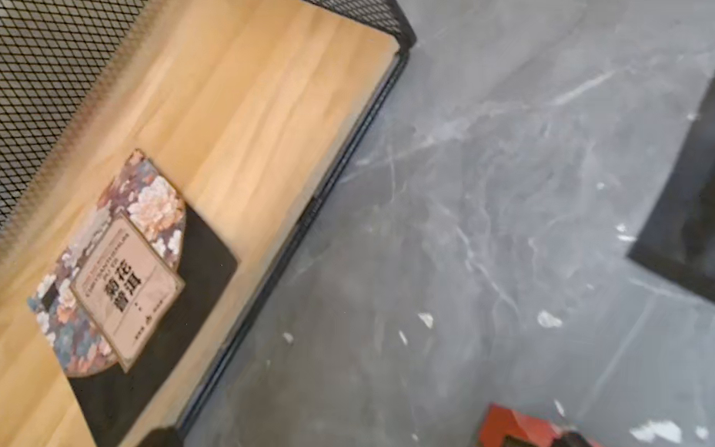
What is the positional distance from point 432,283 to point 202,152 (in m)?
0.10

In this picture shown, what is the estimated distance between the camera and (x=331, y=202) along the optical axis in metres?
0.20

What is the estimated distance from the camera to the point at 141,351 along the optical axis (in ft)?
0.64

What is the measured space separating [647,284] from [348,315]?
9.2 cm

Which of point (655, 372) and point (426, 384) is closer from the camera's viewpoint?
point (655, 372)

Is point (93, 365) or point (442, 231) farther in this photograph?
point (93, 365)

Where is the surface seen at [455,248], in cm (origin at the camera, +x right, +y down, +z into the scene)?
(3.2, 0.7, 17.1)

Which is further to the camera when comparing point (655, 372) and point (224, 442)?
point (224, 442)

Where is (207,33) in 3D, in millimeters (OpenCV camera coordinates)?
(-69, -82, 229)

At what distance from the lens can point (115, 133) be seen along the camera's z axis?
0.24m

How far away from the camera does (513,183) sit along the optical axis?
16.8cm

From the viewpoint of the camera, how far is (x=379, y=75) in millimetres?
184

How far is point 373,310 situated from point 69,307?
13.1cm

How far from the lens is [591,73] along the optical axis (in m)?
0.17

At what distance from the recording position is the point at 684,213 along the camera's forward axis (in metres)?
0.14

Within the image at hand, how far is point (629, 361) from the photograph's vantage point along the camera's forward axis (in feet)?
0.47

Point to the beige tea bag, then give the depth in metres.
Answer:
(121, 274), 0.206 metres

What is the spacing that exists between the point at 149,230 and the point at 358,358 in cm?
9.6
